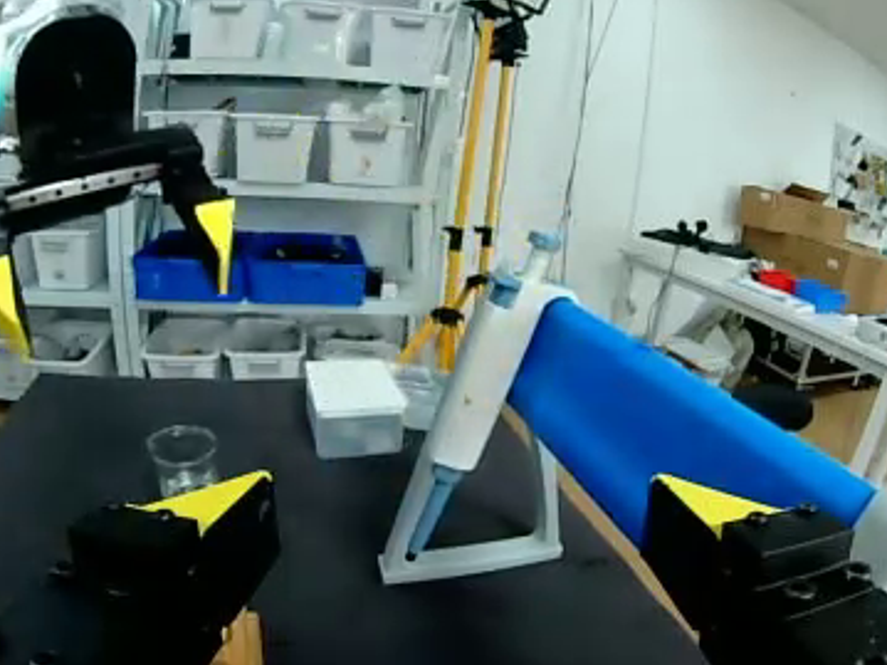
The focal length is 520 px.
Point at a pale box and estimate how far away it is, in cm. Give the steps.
Location: (359, 401)
Edges: (307, 411), (405, 401)
Span in pixels = √((405 − 307)² + (411 − 401)²) = 99 px
Actual span ≈ 11.2 cm
Distance from the camera = focal length × actual span ÷ span in pixels = 520 × 11.2 ÷ 99 = 58.8 cm
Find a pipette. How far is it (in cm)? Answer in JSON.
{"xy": [468, 374], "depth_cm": 28.6}
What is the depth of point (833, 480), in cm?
12.0
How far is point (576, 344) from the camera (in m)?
0.257
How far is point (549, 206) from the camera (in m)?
2.600
